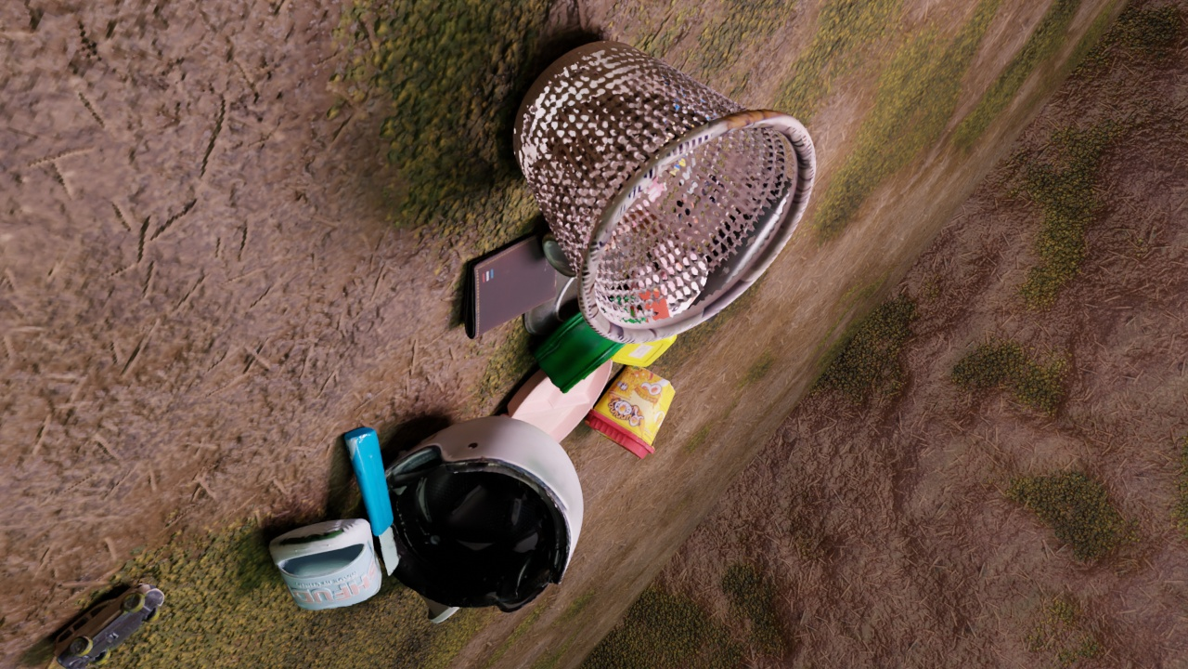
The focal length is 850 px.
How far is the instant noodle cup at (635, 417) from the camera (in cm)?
136.8
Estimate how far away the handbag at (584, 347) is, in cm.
105.0
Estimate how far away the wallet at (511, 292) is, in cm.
88.9
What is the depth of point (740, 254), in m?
1.250
